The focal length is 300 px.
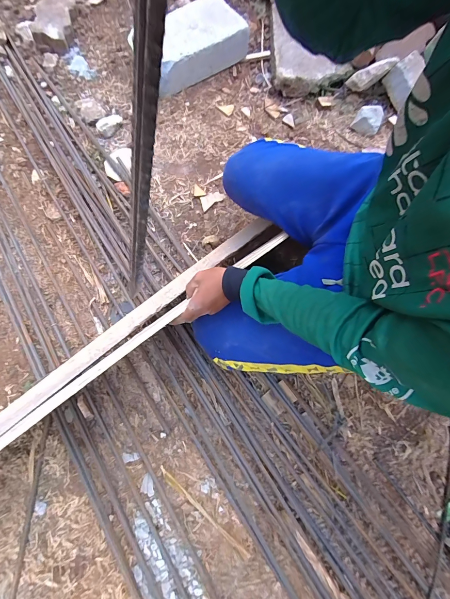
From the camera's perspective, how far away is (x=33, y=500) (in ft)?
1.963

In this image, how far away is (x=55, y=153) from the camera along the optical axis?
88.8 cm

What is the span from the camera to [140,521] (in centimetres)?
59.1

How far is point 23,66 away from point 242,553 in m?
1.466

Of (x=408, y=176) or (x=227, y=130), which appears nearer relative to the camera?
(x=408, y=176)

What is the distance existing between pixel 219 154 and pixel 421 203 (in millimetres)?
787

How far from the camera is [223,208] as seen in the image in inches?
33.59

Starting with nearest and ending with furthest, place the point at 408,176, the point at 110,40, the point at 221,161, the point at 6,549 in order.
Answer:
the point at 408,176
the point at 6,549
the point at 221,161
the point at 110,40

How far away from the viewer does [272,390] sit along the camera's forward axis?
694mm

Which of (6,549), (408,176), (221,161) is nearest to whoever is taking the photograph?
(408,176)

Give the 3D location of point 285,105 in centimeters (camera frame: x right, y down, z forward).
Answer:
(19.5, -63.0, 96.9)

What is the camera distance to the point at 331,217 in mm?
528

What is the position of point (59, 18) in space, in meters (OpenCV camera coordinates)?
(-0.533, -0.905, 0.958)

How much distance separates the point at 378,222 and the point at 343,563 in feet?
2.169

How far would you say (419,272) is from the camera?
0.842 ft

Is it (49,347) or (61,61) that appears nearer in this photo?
(49,347)

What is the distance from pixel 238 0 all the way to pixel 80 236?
1.028m

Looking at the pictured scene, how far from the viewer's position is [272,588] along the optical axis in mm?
557

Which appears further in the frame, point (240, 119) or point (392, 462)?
point (240, 119)

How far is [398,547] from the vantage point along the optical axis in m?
0.609

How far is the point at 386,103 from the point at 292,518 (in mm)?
1263

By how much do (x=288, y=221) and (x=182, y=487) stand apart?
0.582 meters

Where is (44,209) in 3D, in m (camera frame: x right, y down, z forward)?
(-0.502, -0.250, 0.828)
